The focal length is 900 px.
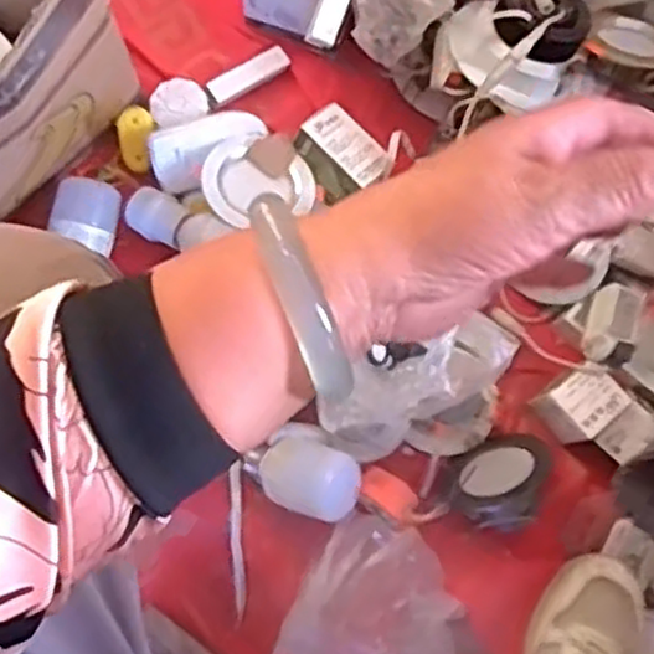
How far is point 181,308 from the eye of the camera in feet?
0.95

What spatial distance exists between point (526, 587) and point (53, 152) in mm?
560

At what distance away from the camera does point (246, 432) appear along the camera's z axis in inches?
11.95

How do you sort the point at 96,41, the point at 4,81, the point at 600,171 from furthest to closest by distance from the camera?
the point at 96,41
the point at 4,81
the point at 600,171

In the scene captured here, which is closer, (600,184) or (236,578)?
(600,184)

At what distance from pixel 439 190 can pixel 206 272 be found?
80mm

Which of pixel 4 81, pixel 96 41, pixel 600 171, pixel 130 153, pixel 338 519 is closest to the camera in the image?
pixel 600 171

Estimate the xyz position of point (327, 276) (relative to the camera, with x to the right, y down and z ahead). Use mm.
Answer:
(0, -16, 289)

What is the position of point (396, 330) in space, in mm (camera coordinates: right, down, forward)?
(24, 1, 309)

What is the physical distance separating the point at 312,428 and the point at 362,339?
0.49m

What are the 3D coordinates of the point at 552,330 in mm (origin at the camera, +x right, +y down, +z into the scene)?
(210, 3, 844)

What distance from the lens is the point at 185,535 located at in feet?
2.58

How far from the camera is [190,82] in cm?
83.8

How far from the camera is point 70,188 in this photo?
0.79 metres

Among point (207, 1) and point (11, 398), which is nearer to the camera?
point (11, 398)

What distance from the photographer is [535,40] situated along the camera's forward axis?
2.385 ft

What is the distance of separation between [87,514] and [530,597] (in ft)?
1.95

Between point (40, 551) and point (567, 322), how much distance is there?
2.033 feet

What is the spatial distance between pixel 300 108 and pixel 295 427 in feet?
1.00

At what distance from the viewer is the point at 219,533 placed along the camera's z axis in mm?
794

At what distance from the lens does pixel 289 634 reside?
2.372ft

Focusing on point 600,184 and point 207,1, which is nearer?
point 600,184

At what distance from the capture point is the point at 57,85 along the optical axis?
0.66 m
